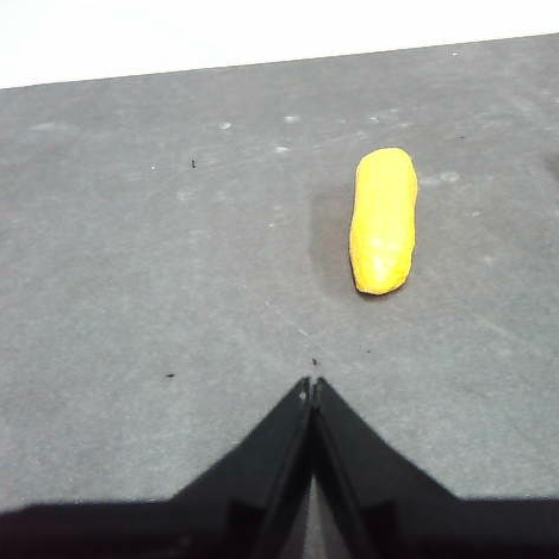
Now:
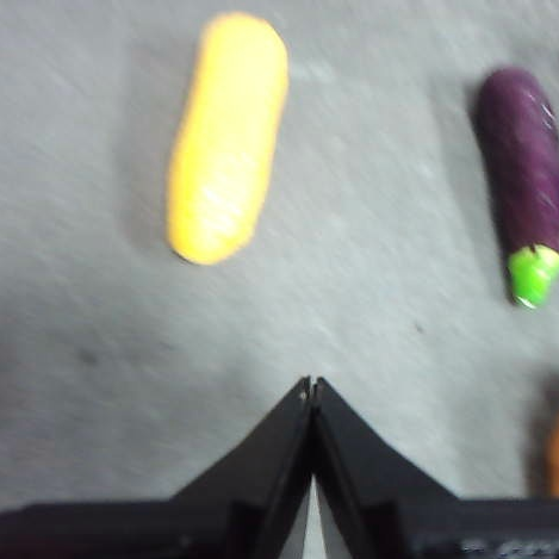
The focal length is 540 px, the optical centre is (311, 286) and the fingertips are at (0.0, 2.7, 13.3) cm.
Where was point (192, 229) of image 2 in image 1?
[366, 266]
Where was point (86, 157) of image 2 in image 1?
[293, 257]
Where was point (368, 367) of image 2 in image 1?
[546, 349]
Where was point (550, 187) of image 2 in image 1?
out of view
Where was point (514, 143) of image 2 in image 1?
out of view
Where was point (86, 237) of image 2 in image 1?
[301, 298]
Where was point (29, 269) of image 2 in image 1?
[268, 320]
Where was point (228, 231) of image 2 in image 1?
[392, 263]
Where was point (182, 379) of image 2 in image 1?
[385, 369]
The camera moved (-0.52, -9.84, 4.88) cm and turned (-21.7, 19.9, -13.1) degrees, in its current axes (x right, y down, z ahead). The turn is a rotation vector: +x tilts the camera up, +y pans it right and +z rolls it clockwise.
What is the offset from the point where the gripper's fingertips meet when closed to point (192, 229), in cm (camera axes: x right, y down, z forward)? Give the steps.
Match in image 1: (366, 266)
Lens distortion: small
Corrected for the turn = (366, 266) rotated by (21.7, -19.9, 13.1) degrees = (201, 36)
Parallax in y = 36 - 229 = -193 px
Pixels from centre = 36 - 286 = -250 px
Depth = (focal length * move down - pixels from centre * move ahead) / parallax = (540 * (-9.84) - (-250) * 4.88) / (-193) = (-5313.6 - (-1220)) / (-193) = -4093.6 / (-193) = 21.2 cm
Right of the camera = (x - centre x) * depth / focal length = (192 - 311) * 21.2 / 540 = -4.7 cm
Down from the camera = (y - centre y) * depth / focal length = (229 - 286) * 21.2 / 540 = -2.2 cm
Offset = (right, down, depth) - fingertips = (-4.7, -2.2, 21.2) - (0.0, 2.7, 13.3) = (-4.7, -4.9, 7.9) cm
Between the fingers? no
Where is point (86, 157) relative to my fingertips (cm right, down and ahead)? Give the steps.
Match in image 1: (293, 257)
Lens distortion: small
Corrected for the turn = (293, 257) rotated by (21.7, -19.9, 13.1) degrees = (117, -4)
Parallax in y = -4 - 157 = -161 px
Pixels from centre = -4 - 286 = -290 px
Depth = (focal length * move down - pixels from centre * move ahead) / parallax = (540 * (-9.84) - (-290) * 4.88) / (-161) = (-5313.6 - (-1415.2)) / (-161) = -3898.4 / (-161) = 24.2 cm
Right of the camera = (x - centre x) * depth / focal length = (86 - 311) * 24.2 / 540 = -10.1 cm
Down from the camera = (y - centre y) * depth / focal length = (157 - 286) * 24.2 / 540 = -5.8 cm
Offset = (right, down, depth) - fingertips = (-10.1, -5.8, 24.2) - (0.0, 2.7, 13.3) = (-10.1, -8.5, 10.9) cm
Between the fingers? no
